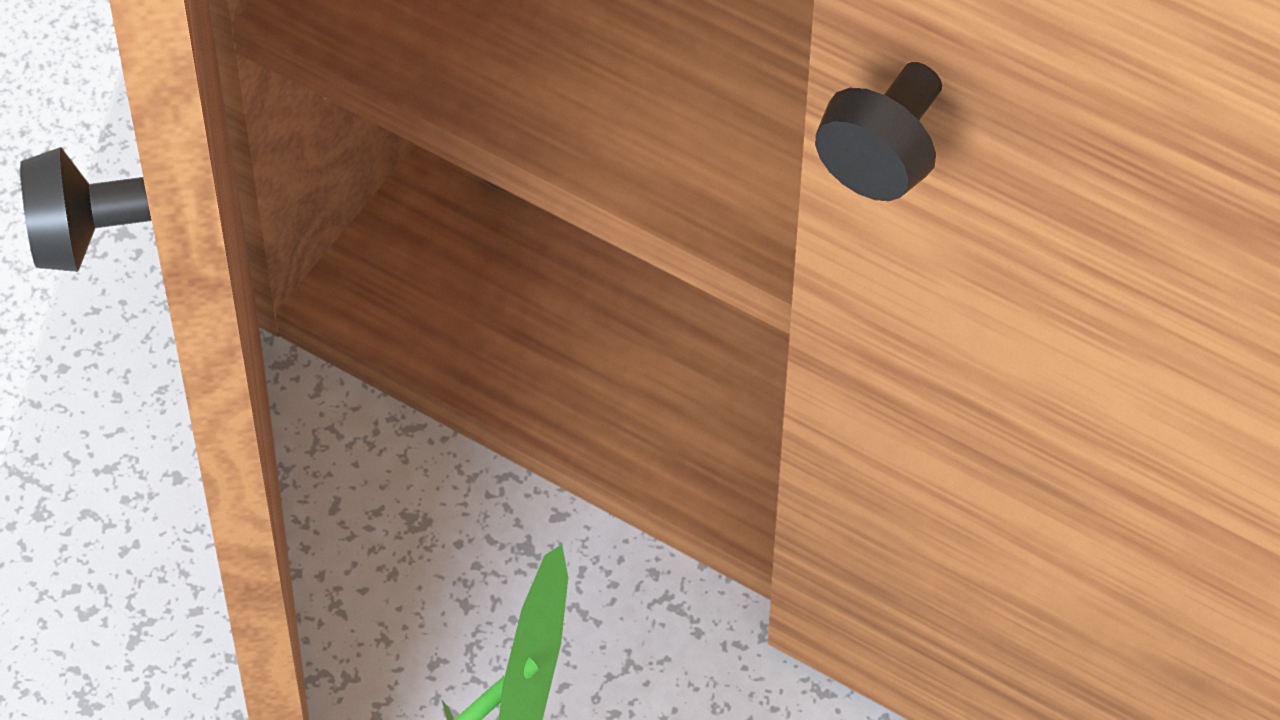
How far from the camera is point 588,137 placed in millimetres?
918

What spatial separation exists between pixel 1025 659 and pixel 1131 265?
7.47 inches

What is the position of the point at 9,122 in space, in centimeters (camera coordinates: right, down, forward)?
(-40.3, -15.2, 214.0)

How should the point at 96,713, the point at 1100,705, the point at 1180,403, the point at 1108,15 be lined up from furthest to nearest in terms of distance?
the point at 96,713 → the point at 1100,705 → the point at 1180,403 → the point at 1108,15

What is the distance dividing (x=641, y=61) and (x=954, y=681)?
0.197 metres

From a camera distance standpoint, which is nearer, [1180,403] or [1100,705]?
[1180,403]

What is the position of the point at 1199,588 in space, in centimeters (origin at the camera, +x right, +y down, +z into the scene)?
(14.2, 5.8, 84.8)

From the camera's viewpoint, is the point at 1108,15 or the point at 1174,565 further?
the point at 1174,565

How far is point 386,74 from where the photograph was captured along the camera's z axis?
3.050 feet

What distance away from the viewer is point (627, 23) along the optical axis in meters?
0.940

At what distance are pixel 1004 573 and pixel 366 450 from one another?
23.7 centimetres

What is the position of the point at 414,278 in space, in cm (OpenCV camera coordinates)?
(-7.2, -2.6, 106.4)

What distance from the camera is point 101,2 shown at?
2.197 meters

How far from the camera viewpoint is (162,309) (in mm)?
1074

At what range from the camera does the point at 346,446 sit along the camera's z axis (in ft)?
3.428

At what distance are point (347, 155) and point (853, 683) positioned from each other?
9.08 inches

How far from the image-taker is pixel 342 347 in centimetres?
104.9

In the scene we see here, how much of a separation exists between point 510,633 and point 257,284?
0.139 metres

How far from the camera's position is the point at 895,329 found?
2.751 feet

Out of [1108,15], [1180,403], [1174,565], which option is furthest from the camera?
[1174,565]

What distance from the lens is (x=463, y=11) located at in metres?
0.943

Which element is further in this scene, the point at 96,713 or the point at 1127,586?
the point at 96,713

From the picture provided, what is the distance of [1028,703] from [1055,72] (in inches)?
10.44
